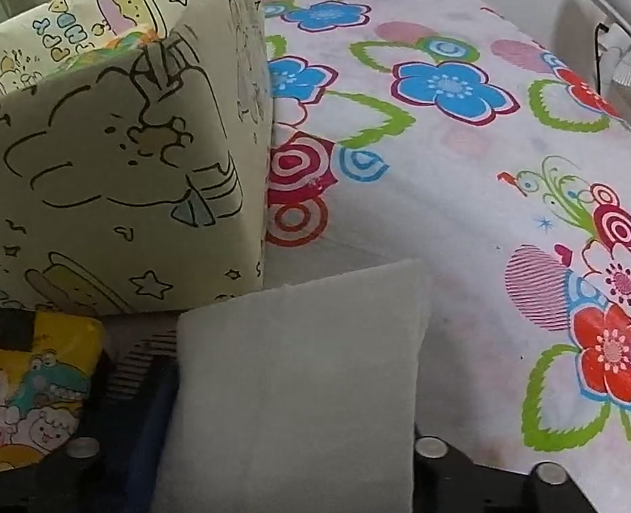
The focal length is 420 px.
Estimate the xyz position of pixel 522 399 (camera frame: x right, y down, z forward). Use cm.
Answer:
(6.8, 4.5, 11.8)

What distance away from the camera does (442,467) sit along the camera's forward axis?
0.075 meters

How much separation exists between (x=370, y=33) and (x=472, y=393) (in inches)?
11.24

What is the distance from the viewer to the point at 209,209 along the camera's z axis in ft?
0.349

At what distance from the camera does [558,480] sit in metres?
0.067

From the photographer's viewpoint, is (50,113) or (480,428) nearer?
(50,113)

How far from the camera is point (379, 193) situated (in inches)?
7.13

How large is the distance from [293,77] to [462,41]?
147 mm

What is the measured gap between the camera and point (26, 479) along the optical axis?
60mm

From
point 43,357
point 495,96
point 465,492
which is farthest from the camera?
point 495,96

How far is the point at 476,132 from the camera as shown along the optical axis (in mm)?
207

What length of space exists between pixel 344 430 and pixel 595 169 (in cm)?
19.6

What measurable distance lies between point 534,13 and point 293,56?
56.6cm

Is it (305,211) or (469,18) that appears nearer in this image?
(305,211)

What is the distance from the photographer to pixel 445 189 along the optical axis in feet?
0.590

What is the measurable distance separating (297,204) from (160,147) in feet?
0.315

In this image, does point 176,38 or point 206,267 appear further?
point 206,267

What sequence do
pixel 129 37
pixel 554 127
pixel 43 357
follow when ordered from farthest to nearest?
pixel 554 127
pixel 129 37
pixel 43 357

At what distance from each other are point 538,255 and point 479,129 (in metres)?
0.087

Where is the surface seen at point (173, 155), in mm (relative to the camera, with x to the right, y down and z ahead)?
(-32, -23, 91)

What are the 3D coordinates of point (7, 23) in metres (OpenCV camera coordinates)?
(-0.174, -0.140, 0.168)

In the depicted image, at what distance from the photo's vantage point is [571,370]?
0.121m

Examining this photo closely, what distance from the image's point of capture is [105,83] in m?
0.074
